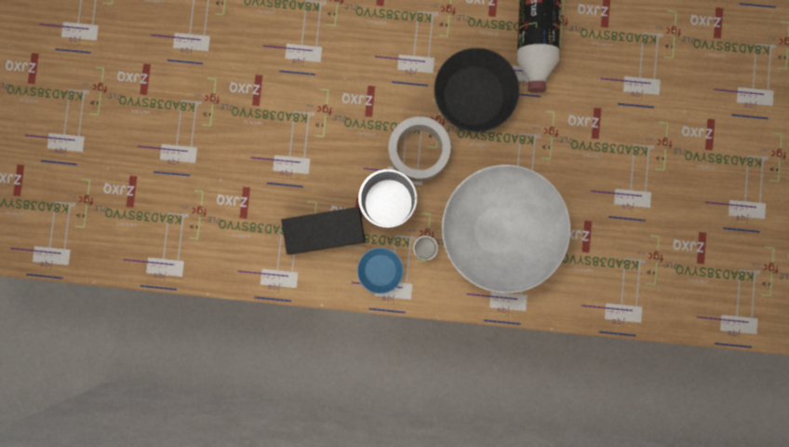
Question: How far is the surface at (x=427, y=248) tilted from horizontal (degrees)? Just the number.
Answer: 1

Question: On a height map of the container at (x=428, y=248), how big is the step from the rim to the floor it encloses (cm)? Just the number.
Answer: 3

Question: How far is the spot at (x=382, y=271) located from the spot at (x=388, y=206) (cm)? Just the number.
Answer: 11

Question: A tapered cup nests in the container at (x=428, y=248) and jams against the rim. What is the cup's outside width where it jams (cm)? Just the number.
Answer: 4

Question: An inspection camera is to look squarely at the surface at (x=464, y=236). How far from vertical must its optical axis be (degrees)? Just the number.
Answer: 36

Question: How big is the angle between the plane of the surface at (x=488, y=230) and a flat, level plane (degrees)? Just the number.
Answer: 0

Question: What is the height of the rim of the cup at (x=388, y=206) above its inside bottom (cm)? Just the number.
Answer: 8

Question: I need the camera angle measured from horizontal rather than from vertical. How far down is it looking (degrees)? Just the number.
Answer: 87

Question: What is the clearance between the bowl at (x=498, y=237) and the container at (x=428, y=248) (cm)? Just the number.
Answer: 2

